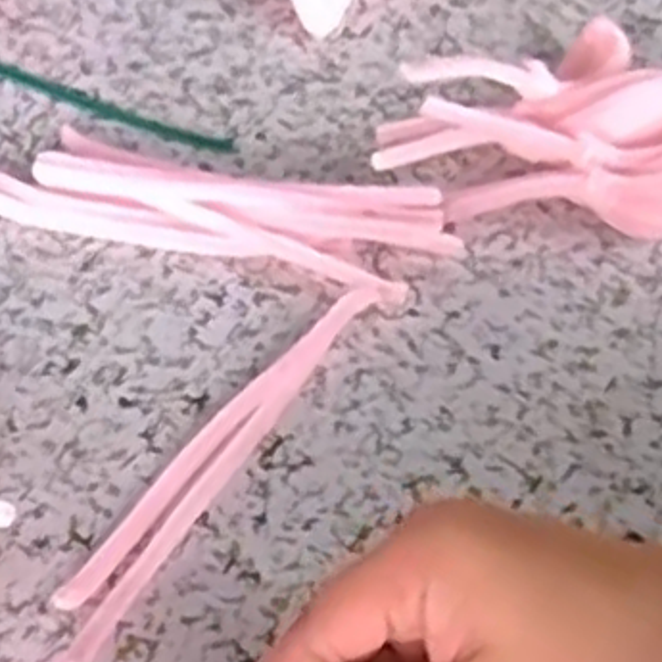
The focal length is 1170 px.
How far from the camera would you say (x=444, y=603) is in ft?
0.845

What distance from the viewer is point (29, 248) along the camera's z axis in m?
0.423

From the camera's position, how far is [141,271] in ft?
1.373

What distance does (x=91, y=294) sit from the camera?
0.412 meters

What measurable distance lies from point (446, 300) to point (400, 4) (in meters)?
0.155

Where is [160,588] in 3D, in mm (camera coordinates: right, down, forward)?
(-51, 77, 346)

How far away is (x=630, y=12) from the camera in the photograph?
0.500m

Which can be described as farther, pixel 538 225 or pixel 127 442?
pixel 538 225

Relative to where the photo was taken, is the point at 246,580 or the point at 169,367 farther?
the point at 169,367

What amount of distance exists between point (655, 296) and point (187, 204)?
167 millimetres

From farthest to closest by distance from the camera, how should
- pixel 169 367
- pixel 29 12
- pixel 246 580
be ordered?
1. pixel 29 12
2. pixel 169 367
3. pixel 246 580

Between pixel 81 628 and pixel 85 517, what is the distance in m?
0.037

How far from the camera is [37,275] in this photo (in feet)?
1.366

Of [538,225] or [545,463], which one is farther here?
[538,225]

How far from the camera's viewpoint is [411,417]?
383mm

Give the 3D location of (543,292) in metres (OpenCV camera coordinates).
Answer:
(0.074, -0.013, 0.414)

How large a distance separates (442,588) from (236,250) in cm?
18.8

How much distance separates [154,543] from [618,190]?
0.197m

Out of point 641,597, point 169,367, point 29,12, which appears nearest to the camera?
point 641,597

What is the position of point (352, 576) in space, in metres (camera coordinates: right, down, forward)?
(0.005, 0.056, 0.263)

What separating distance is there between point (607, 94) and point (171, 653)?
245 millimetres

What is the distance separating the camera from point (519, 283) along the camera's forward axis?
0.416 meters

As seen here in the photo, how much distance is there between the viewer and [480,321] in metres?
0.407
